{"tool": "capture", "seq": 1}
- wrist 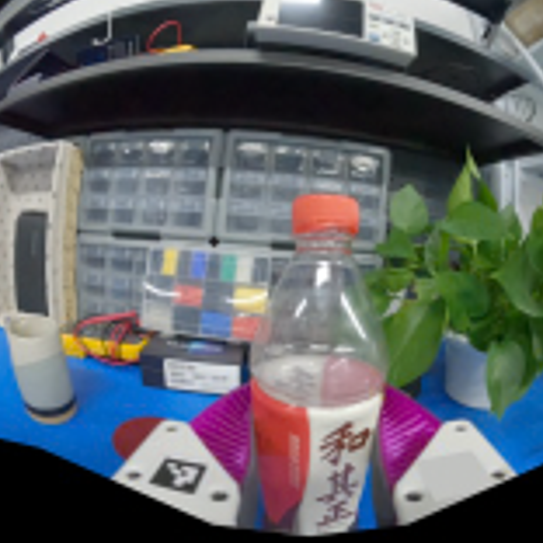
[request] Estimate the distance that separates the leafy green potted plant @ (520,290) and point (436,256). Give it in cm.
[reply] Around 13.3 centimeters.
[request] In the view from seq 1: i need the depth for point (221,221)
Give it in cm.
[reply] About 48.1 centimeters from the camera.
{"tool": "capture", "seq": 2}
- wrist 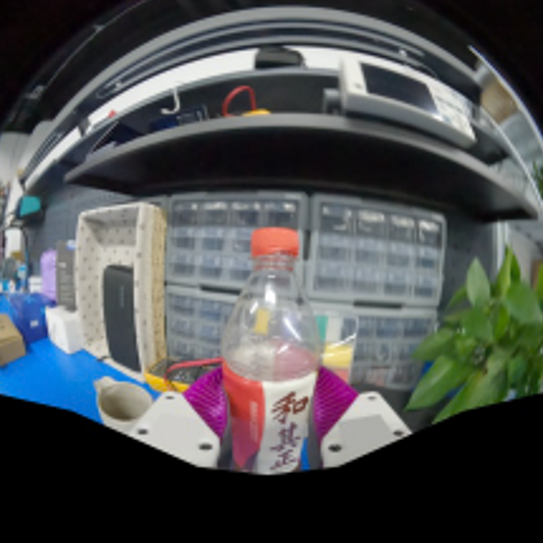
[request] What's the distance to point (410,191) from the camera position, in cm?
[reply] Estimated at 41.3 centimeters.
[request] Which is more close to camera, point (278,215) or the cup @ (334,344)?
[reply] The cup @ (334,344) is nearer.
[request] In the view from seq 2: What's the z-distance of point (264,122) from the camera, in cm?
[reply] Looks like 23.2 centimeters.
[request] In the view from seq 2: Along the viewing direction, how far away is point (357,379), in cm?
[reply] 38.2 centimeters from the camera.
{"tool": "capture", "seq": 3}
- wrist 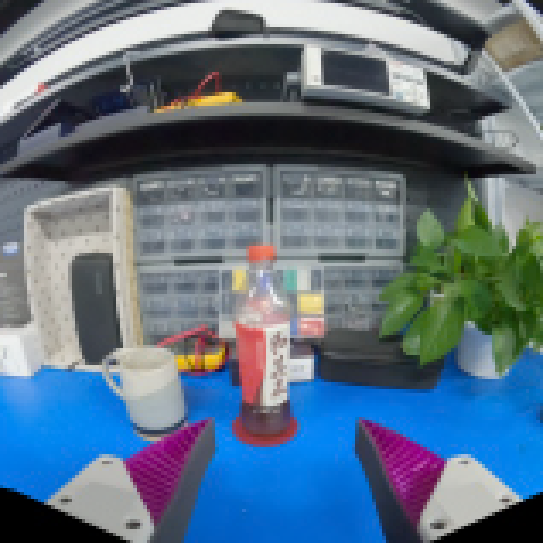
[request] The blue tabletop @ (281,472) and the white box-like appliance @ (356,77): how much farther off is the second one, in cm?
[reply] The gap is 10.1 centimeters.
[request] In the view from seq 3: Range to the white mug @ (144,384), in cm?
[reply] The camera is 30.3 centimeters from the white mug @ (144,384).
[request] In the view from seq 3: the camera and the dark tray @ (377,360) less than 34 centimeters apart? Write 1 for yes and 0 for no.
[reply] 0
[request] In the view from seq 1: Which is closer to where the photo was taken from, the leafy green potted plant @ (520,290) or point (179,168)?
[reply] I'd say the leafy green potted plant @ (520,290).
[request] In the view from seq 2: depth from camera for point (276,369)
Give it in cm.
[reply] Point (276,369) sits about 9.5 centimeters away.
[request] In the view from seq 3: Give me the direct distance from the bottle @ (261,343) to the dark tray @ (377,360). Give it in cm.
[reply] Estimated: 22.5 centimeters.
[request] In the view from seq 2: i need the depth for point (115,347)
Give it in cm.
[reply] About 35.8 centimeters.
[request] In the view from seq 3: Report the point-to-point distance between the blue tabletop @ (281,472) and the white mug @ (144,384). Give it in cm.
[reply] About 18.4 centimeters apart.
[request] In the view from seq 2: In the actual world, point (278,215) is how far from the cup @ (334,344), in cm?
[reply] They're about 23.4 centimeters apart.
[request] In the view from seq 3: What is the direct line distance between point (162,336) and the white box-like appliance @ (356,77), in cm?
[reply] Around 60.6 centimeters, point to point.
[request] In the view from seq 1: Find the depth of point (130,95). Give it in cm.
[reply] It's roughly 42.3 centimeters from the lens.
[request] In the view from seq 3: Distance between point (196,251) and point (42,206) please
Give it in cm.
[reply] They're about 35.3 centimeters apart.
